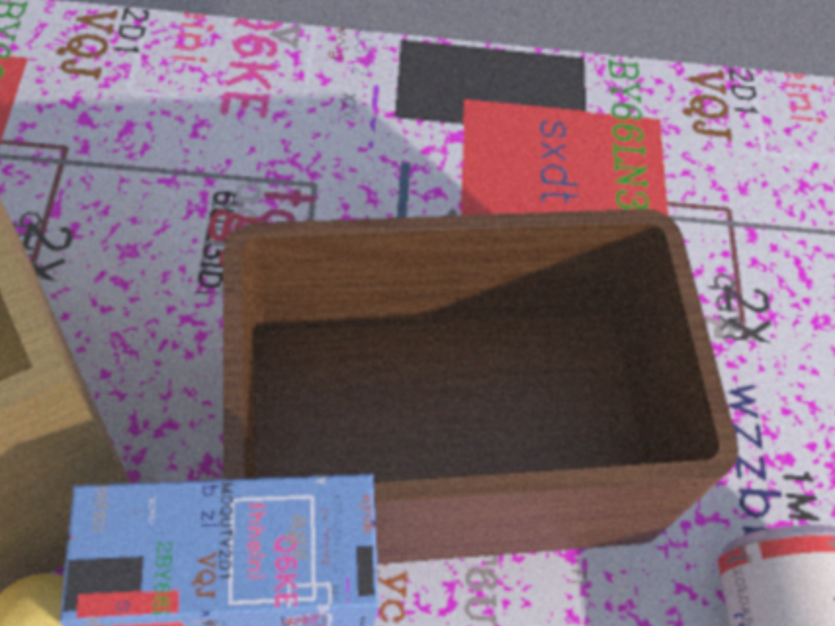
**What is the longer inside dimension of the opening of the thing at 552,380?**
163 millimeters

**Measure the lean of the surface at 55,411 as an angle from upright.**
0 degrees

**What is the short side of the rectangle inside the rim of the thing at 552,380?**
97 millimeters

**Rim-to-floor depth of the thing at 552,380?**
77 millimeters

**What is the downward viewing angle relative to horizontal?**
62 degrees

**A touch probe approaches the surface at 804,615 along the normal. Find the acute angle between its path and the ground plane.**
66 degrees

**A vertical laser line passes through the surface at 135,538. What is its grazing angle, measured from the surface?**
90 degrees

